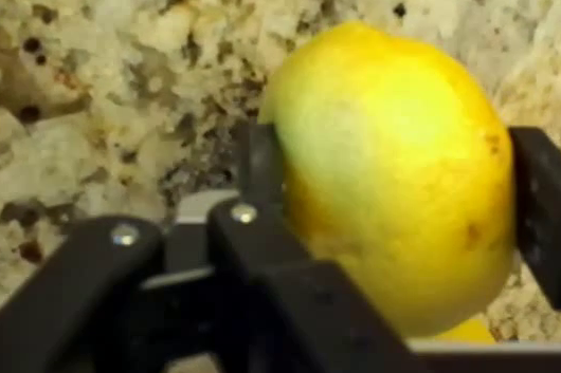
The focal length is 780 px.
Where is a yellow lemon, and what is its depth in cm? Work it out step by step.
Pixel: (392, 132)
Edges: (309, 42), (485, 305)
Size in the image = sqrt((485 - 309)**2 + (305 - 42)**2) = 316 px
Actual size ~ 6.6 cm
Distance from the camera = focal length * actual size / size in the image = 780 * 6.6 / 316 = 16.3 cm
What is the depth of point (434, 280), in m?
0.15
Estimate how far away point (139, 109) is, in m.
0.20
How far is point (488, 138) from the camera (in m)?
0.15
